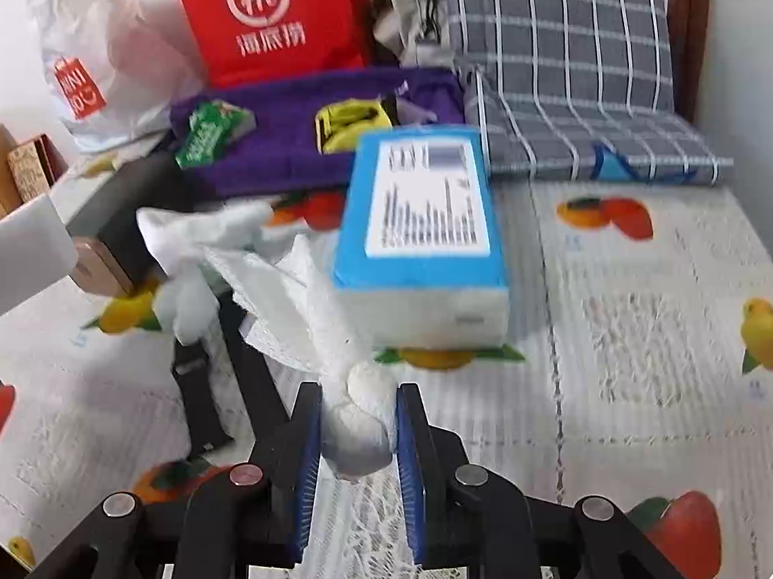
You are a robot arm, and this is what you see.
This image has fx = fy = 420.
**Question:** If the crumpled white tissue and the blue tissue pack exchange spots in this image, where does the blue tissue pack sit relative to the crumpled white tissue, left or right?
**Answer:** Left

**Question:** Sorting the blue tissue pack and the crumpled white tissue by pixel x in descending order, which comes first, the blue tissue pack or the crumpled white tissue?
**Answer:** The blue tissue pack

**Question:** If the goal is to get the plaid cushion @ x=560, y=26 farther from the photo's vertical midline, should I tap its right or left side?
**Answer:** Left

